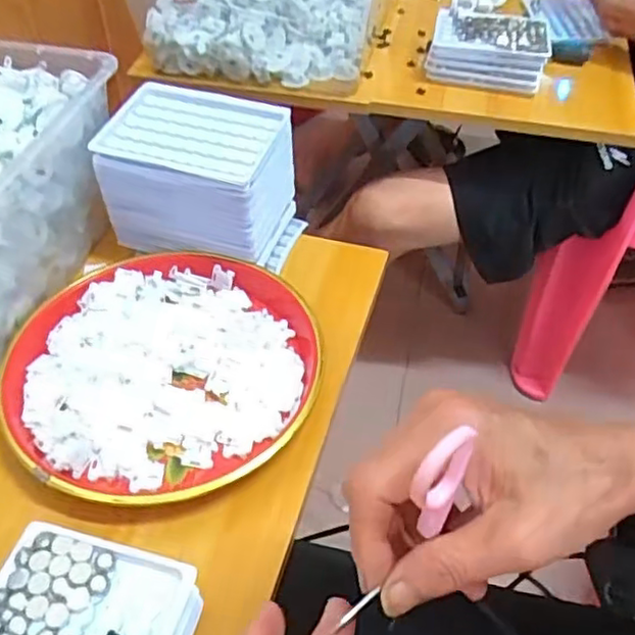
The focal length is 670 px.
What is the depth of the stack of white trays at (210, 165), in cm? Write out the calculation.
Edges: (95, 176), (293, 176)
Actual span ≈ 16.4 cm
Span in pixels = 293 − 95 = 198 px
Distance = focal length × actual span ÷ span in pixels = 670 × 16.4 ÷ 198 = 55.5 cm
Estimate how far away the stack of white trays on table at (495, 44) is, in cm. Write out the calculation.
Edges: (430, 41), (549, 58)
Actual span ≈ 14.2 cm
Span in pixels = √((549 − 430)² + (58 − 41)²) = 120 px
Distance = focal length × actual span ÷ span in pixels = 670 × 14.2 ÷ 120 = 79.3 cm
